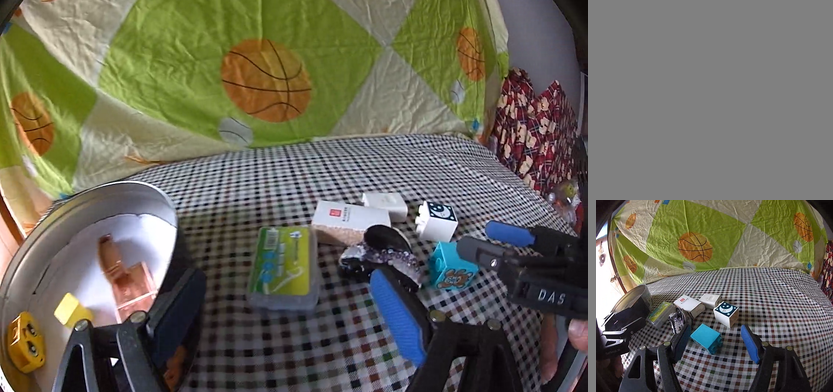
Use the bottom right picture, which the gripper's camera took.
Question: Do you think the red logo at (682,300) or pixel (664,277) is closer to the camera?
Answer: the red logo at (682,300)

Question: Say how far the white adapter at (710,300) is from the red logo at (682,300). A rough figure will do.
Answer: 7 cm

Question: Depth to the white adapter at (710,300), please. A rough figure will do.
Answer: 21 cm

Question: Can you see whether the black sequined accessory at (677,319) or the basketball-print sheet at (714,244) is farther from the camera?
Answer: the basketball-print sheet

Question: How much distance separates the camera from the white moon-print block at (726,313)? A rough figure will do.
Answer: 16 cm

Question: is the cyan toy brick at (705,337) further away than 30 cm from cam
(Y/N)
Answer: N

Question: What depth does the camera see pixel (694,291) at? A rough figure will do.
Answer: 30 cm

